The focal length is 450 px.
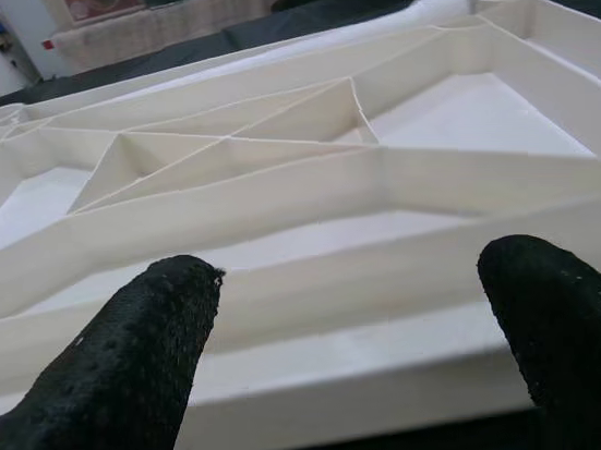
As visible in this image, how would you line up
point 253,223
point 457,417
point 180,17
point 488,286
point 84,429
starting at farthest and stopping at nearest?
point 180,17
point 253,223
point 457,417
point 488,286
point 84,429

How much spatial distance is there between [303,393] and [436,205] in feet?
0.321

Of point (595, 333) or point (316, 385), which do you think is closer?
point (595, 333)

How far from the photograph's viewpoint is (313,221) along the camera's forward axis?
0.196 m

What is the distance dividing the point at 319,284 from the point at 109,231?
11.3cm

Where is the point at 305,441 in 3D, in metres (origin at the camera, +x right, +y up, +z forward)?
(0.002, -0.061, 0.124)

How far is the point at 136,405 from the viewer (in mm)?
65

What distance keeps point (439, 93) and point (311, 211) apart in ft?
0.442

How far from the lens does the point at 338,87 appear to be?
25.3 cm

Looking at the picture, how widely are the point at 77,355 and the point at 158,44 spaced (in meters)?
1.044

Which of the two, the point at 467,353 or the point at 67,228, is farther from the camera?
the point at 67,228

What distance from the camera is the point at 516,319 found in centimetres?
8.4

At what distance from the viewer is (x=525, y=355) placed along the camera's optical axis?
8.2 cm

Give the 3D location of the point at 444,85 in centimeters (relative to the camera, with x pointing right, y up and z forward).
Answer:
(9.2, 8.8, 27.9)

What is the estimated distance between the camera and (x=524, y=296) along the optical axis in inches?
3.19

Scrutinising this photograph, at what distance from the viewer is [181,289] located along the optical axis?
0.085 m

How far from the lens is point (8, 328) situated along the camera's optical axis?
146 mm

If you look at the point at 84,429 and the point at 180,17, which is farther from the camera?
the point at 180,17

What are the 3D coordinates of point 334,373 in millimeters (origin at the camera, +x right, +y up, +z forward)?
(9, -40, 118)

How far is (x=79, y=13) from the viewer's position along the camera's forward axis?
96.3cm

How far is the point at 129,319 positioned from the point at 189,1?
1.033 m

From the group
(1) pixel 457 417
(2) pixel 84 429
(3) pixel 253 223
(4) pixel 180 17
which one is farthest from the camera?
(4) pixel 180 17
